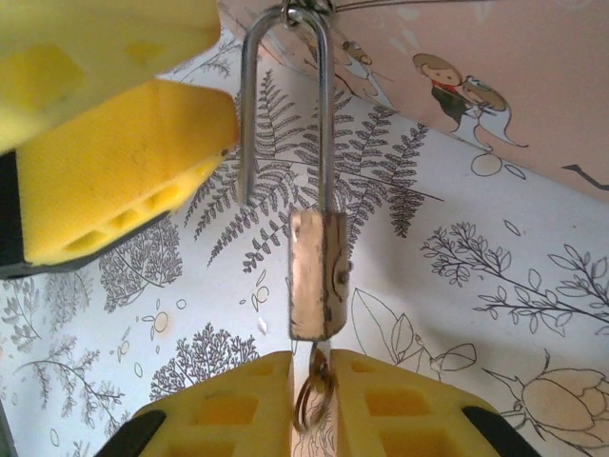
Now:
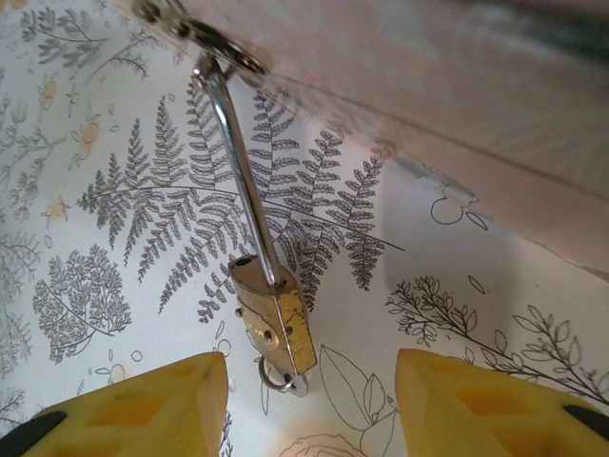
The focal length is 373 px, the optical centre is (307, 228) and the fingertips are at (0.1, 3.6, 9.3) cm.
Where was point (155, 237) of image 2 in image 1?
[215, 201]
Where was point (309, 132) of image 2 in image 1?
[364, 108]
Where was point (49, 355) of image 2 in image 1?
[104, 306]
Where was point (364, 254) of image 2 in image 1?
[405, 206]
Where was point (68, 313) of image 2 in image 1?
[128, 269]
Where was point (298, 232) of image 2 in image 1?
[344, 190]
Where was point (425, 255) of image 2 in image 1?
[463, 204]
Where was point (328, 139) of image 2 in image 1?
[380, 112]
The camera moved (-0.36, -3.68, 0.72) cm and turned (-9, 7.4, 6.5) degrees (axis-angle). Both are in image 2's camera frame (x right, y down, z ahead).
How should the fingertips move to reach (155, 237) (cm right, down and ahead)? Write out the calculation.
Match in image 1: (215, 201)
Lens distortion: small
Without the rotation = (215, 201) rotated by (9, -7.4, -6.5) degrees = (153, 153)
Parallax in y = 153 - 237 = -84 px
Pixels from centre = 153 - 228 = -75 px
Depth = (focal length * move down - pixels from centre * move ahead) / parallax = (373 * (-3.68) - (-75) * 0.72) / (-84) = (-1372.64 - (-54)) / (-84) = -1318.64 / (-84) = 15.7 cm
Right of the camera = (x - centre x) * depth / focal length = (155 - 307) * 15.7 / 373 = -6.4 cm
Down from the camera = (y - centre y) * depth / focal length = (237 - 228) * 15.7 / 373 = 0.4 cm
From the fingertips = (right, down, depth) - fingertips = (-6.4, 0.4, 15.7) - (0.1, 3.6, 9.3) = (-6.5, -3.2, 6.4) cm
If I closed now, would that point be between the fingertips? no
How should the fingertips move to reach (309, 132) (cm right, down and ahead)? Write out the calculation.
Match in image 1: (364, 108)
Lens distortion: small
Without the rotation = (364, 108) rotated by (9, -7.4, -6.5) degrees = (299, 37)
Parallax in y = 37 - 132 = -95 px
Pixels from centre = 37 - 228 = -191 px
Depth = (focal length * move down - pixels from centre * move ahead) / parallax = (373 * (-3.68) - (-191) * 0.72) / (-95) = (-1372.64 - (-137.52)) / (-95) = -1235.12 / (-95) = 13.0 cm
Right of the camera = (x - centre x) * depth / focal length = (309 - 307) * 13.0 / 373 = 0.1 cm
Down from the camera = (y - centre y) * depth / focal length = (132 - 228) * 13.0 / 373 = -3.3 cm
From the fingertips = (right, down, depth) - fingertips = (0.1, -3.3, 13.0) - (0.1, 3.6, 9.3) = (0.0, -6.9, 3.7) cm
If I closed now, would that point be between the fingertips? no
